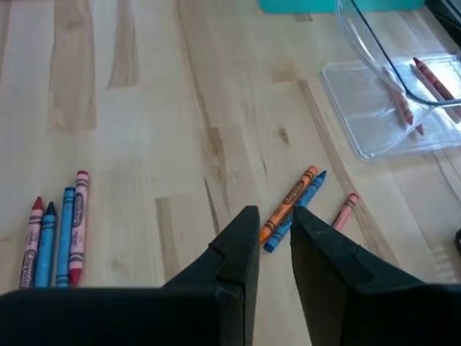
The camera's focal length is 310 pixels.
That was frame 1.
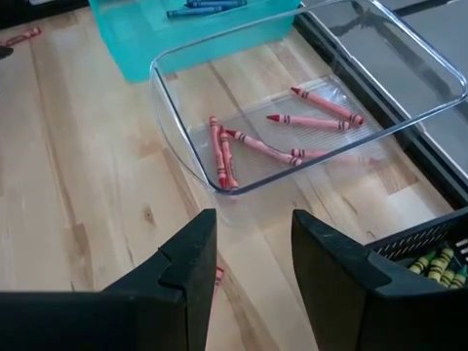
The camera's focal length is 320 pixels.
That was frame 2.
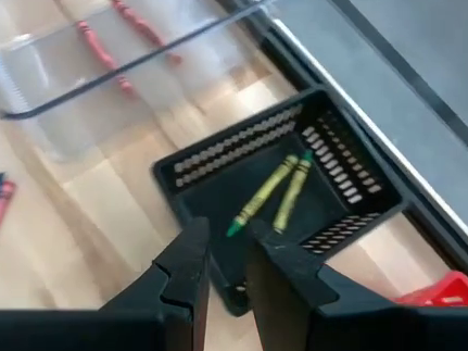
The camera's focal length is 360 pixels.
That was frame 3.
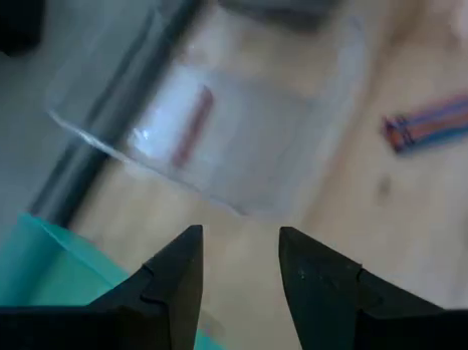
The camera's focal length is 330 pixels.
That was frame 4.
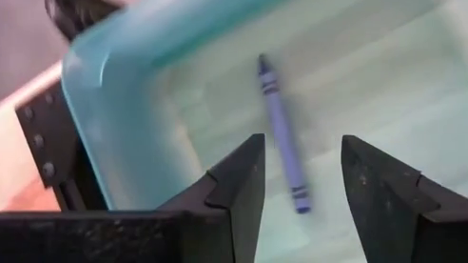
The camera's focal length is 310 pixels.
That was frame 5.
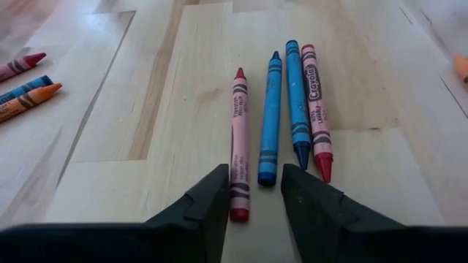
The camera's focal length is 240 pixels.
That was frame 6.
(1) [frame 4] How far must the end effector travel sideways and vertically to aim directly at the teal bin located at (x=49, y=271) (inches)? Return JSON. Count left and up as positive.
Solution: {"left_in": 7.5, "up_in": -6.2}
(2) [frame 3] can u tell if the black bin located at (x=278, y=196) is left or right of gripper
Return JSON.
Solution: {"result": "right"}
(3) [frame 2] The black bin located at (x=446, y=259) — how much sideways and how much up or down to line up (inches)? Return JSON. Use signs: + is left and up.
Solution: {"left_in": -7.1, "up_in": -4.4}
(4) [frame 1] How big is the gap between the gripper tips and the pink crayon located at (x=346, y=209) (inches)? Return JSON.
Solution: {"result_in": 7.0}
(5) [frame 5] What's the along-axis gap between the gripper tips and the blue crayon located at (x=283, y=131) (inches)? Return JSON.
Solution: {"result_in": 2.4}
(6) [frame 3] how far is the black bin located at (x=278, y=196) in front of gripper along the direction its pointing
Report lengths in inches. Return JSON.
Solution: {"result_in": 6.9}
